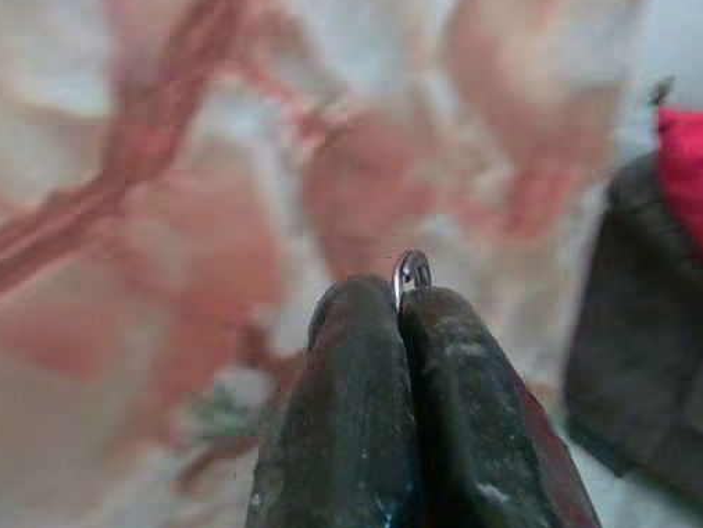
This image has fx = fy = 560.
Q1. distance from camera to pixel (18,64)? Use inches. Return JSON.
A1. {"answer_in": 3.7}

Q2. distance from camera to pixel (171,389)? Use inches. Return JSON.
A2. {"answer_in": 5.5}

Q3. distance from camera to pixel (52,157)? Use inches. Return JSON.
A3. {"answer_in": 4.0}

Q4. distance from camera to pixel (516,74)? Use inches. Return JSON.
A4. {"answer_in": 6.7}

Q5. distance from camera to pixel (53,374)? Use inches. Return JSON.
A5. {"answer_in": 4.7}

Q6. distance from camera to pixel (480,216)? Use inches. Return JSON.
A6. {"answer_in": 7.3}

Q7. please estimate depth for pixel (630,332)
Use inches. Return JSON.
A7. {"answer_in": 33.1}

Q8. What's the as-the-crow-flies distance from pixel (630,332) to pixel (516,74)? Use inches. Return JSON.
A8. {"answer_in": 30.7}

